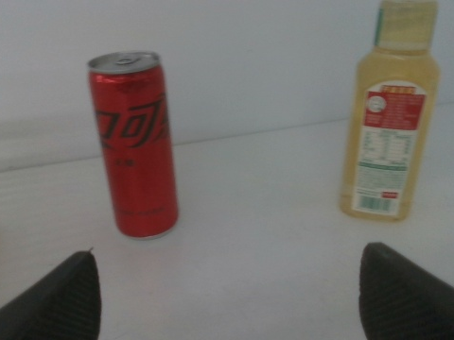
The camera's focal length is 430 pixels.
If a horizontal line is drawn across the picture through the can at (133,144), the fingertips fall below it.
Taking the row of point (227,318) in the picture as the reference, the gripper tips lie above it.
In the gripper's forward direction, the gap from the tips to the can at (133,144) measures 8.2 in.
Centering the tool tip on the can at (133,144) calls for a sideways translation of 2.5 in left.
